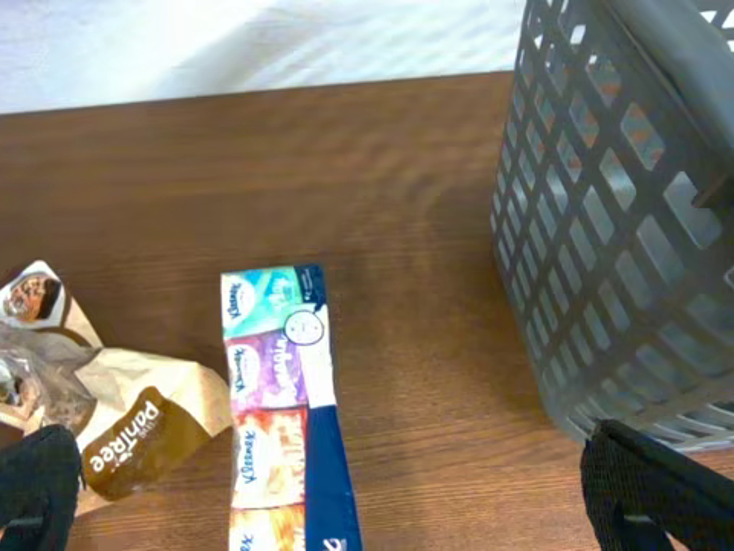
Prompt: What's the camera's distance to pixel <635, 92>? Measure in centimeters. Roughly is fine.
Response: 18 cm

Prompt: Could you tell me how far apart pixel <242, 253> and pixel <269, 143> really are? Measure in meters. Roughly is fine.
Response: 0.14 m

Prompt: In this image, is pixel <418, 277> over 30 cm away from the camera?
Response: Yes

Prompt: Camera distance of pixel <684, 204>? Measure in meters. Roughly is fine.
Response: 0.16 m

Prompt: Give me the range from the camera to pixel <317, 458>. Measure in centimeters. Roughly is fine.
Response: 29 cm

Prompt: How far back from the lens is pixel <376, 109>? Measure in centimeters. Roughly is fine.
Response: 54 cm

